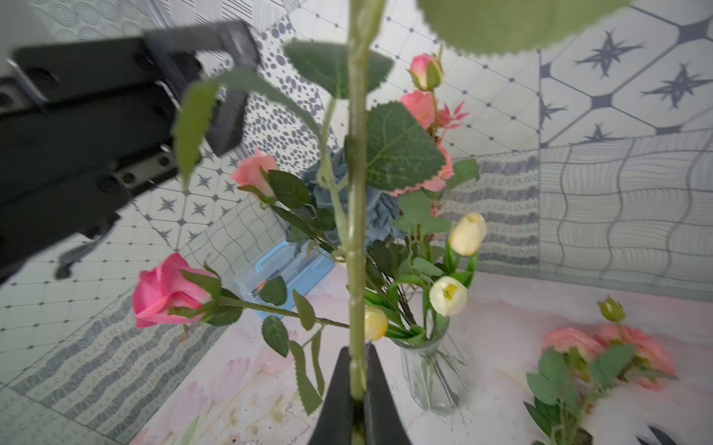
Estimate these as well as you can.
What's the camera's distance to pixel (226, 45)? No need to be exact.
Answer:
0.11 m
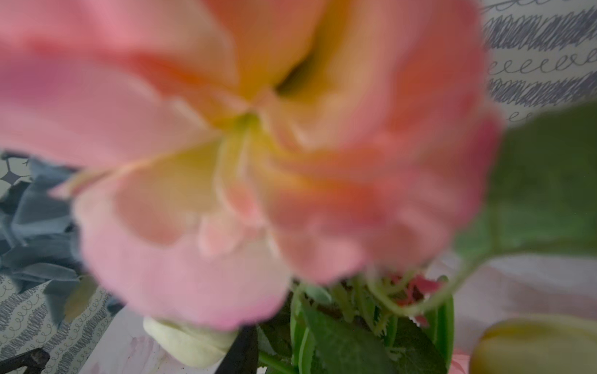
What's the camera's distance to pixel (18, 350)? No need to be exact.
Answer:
0.51 m
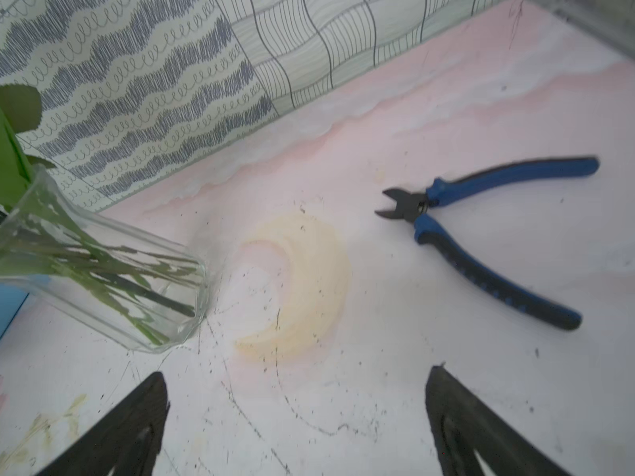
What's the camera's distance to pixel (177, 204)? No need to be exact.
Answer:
0.42 m
